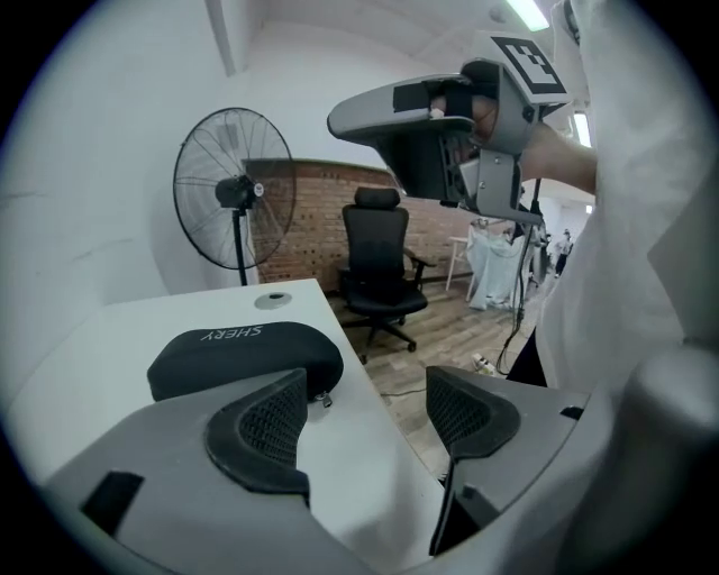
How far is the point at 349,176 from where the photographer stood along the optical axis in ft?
5.07

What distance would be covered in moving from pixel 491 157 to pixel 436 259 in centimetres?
260.9

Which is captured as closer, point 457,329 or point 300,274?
point 457,329

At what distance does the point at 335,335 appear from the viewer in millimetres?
211

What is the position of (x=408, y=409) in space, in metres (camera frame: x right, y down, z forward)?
(0.241, 0.669, 0.792)

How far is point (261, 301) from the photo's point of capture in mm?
269

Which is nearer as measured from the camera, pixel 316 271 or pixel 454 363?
pixel 454 363

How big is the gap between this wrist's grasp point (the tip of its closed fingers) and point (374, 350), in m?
1.17

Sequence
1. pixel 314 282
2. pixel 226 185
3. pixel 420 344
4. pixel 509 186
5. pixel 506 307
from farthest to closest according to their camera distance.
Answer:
pixel 506 307 → pixel 420 344 → pixel 226 185 → pixel 314 282 → pixel 509 186

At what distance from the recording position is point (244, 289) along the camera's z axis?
12.21 inches

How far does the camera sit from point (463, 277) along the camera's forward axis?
281.8 cm

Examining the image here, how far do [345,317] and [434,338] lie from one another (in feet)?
2.70

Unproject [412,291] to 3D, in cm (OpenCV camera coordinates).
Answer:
(33.6, 3.0, 114.3)

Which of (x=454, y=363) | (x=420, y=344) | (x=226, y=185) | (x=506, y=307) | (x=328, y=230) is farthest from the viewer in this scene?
(x=506, y=307)

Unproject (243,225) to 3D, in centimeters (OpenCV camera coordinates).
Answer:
(-66.2, -34.1, 78.1)

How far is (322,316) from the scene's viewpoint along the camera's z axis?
0.816ft

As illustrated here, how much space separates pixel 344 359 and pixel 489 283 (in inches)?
94.87

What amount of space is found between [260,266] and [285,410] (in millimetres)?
1826

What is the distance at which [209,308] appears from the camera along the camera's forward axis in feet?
0.76

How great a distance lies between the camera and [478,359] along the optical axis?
103.9 centimetres

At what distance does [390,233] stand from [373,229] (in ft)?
0.44

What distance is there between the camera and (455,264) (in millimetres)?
2593

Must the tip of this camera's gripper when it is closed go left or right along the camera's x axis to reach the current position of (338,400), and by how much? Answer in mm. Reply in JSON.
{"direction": "left", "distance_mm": 30}

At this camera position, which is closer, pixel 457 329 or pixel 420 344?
pixel 420 344

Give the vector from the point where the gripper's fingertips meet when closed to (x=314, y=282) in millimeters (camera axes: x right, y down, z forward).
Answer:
(-120, -64, 258)

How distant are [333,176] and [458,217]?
1.97 m

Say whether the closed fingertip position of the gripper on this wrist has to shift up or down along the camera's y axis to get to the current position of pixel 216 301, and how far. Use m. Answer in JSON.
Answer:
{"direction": "up", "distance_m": 0.027}
